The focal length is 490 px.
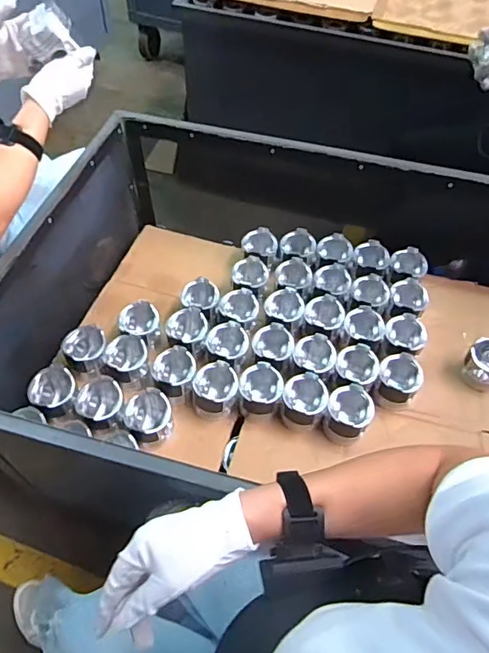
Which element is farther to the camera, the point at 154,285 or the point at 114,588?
the point at 154,285

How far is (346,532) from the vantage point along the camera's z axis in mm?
417

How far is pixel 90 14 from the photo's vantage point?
2035 mm

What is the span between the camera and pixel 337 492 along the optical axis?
427 millimetres

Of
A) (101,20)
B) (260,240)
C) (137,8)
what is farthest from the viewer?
(137,8)

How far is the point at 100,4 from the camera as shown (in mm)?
2075

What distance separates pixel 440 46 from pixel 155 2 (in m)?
1.592

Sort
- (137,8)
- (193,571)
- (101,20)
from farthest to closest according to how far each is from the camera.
(137,8) > (101,20) > (193,571)

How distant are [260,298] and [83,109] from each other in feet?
4.795

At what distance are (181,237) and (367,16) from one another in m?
0.788

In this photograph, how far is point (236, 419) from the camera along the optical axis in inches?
37.27

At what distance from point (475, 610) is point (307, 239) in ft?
3.183

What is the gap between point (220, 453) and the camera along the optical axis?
0.912 m

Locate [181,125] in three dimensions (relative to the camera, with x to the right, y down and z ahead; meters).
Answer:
(-0.134, -0.424, 1.037)

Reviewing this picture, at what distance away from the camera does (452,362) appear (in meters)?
0.995

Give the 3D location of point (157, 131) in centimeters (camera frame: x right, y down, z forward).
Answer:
(-19.1, -42.9, 107.6)

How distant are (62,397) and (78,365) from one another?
67 mm

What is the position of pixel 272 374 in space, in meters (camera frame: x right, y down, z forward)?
(0.054, 0.092, 0.937)

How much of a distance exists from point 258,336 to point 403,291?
0.331 m

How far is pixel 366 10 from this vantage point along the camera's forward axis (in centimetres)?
136.1

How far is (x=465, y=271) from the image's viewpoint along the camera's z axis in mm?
1356

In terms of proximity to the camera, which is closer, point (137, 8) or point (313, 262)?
point (313, 262)

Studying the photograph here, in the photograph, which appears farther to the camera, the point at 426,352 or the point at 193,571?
the point at 426,352
